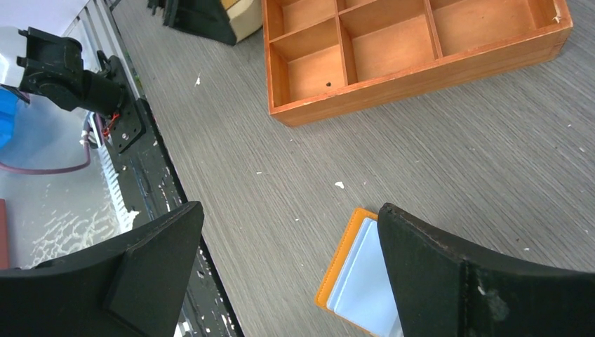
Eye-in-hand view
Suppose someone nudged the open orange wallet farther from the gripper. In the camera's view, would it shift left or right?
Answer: right
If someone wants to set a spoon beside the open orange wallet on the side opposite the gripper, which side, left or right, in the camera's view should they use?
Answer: right
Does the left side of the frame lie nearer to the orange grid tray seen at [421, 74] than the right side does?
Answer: no
